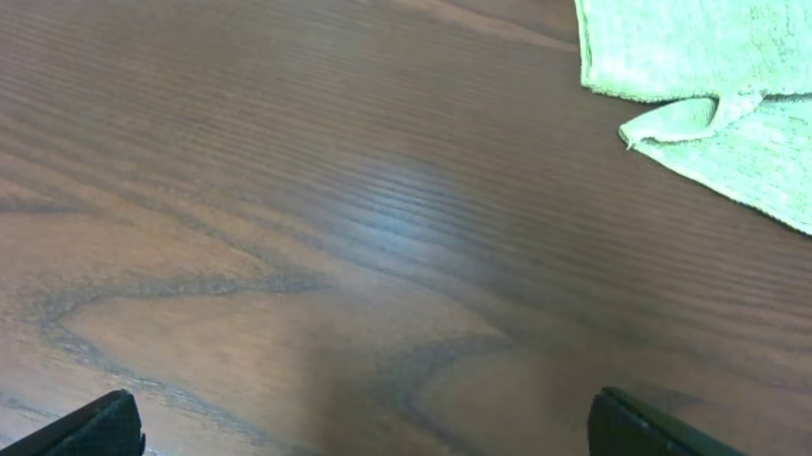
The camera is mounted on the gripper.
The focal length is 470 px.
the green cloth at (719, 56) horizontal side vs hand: right
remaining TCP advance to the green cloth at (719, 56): 20.8cm
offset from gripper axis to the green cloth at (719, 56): right: 20.0cm / up: 6.6cm
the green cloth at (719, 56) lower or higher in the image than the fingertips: higher
